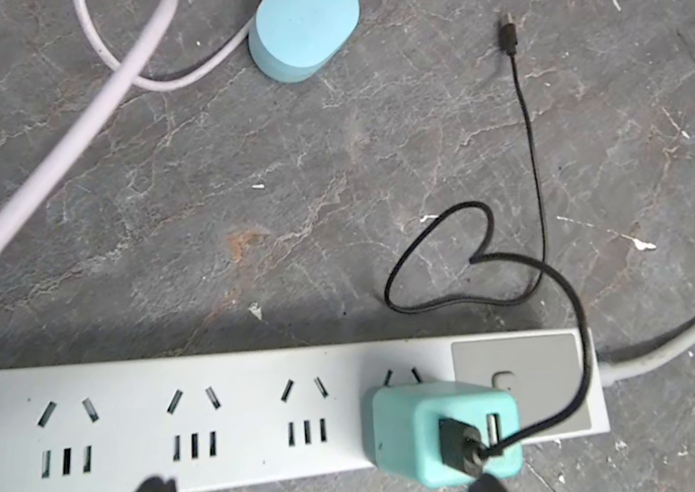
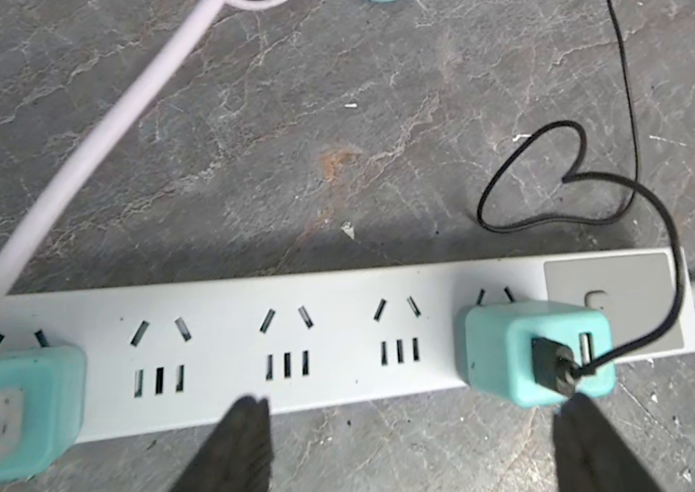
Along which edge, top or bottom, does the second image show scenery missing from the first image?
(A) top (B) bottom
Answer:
B
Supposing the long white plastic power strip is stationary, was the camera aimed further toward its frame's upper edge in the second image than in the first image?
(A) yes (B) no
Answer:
B
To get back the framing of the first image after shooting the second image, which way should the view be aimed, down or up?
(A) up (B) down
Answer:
A
